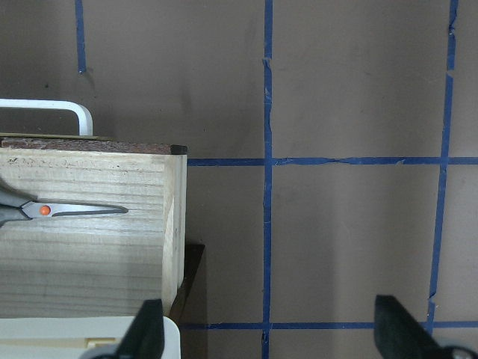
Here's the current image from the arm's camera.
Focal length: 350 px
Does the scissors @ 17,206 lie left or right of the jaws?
left
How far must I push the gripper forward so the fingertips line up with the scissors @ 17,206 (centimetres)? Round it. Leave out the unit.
19
